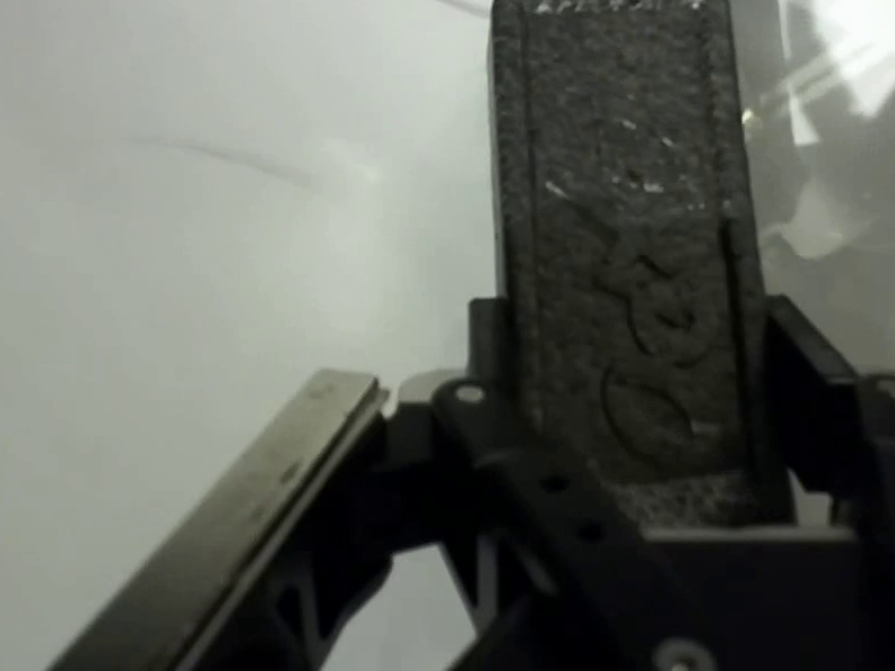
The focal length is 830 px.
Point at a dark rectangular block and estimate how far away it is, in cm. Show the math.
Pixel: (627, 186)
Opposite edges: (500, 271), (756, 239)
Apparent span = √((756 − 500)² + (271 − 239)²) = 258 px
Physical span ≈ 5.0 cm
Distance = focal length × physical span / apparent span = 830 × 5.0 / 258 = 16.1 cm
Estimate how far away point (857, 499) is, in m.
0.106
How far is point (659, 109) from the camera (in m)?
0.167
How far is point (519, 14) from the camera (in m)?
0.171
